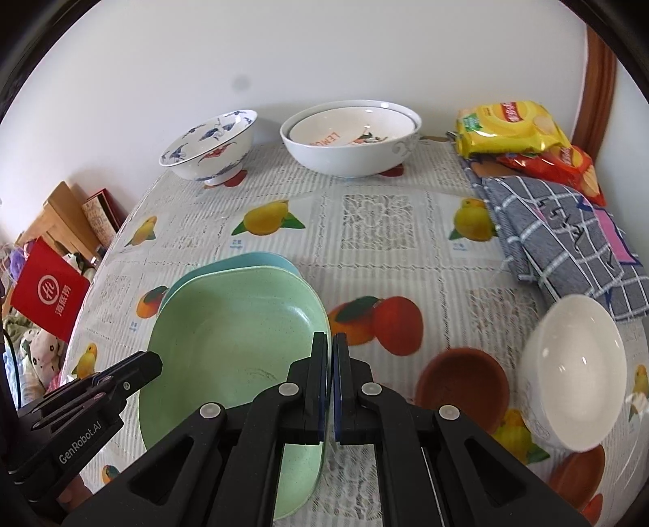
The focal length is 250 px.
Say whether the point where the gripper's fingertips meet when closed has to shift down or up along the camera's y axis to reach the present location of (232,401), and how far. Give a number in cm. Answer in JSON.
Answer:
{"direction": "down", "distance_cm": 3.9}

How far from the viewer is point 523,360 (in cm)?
13.7

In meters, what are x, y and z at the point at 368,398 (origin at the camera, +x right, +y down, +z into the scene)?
(0.012, 0.039, 0.072)

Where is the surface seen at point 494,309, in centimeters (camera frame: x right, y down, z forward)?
(15.2, 3.0, 19.3)

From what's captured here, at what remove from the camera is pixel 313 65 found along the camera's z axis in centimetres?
31.5

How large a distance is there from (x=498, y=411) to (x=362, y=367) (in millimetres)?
122

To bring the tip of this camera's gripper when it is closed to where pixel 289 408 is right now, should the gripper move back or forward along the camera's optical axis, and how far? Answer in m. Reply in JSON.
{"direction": "back", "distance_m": 0.058}

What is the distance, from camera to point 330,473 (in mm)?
142

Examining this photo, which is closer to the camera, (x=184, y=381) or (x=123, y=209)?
(x=184, y=381)

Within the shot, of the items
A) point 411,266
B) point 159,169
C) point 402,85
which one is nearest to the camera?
point 411,266

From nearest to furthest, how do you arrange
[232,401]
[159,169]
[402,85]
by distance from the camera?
[232,401] → [402,85] → [159,169]

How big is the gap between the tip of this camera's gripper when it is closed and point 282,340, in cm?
3.0

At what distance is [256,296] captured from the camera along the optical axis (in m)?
0.152

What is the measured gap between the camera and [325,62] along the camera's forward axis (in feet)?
1.013

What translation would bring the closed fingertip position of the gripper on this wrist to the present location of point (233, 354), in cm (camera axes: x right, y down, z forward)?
(-6.1, 1.2, 1.4)

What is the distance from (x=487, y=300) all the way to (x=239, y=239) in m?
0.274

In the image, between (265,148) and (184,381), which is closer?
(184,381)

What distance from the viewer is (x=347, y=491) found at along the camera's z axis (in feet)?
0.430

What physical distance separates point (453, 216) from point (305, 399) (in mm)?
260

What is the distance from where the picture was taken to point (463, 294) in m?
0.206

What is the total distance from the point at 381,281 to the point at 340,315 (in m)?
0.050

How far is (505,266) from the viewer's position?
213 millimetres

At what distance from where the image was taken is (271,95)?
362 millimetres

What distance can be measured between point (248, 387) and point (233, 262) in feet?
0.393

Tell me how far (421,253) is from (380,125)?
246 millimetres

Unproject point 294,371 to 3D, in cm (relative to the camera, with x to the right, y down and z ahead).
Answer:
(-1.3, 3.6, 8.9)

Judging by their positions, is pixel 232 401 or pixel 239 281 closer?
pixel 232 401
